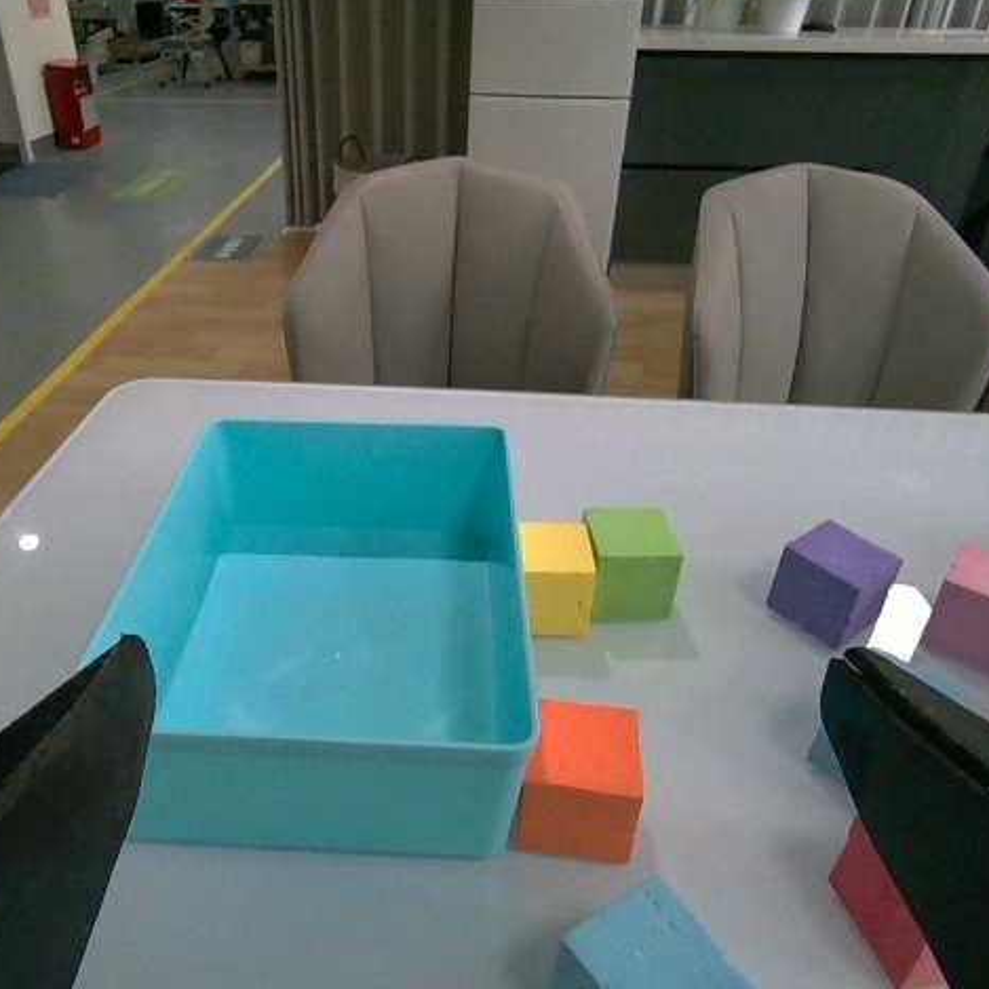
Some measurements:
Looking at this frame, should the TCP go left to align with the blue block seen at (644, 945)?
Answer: No.
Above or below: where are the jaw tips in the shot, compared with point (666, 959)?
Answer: Above.
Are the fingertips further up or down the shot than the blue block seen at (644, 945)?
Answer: Up.
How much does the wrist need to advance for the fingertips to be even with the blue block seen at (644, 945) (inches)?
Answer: 5.4
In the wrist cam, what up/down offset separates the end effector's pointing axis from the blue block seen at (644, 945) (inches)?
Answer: down by 10.9
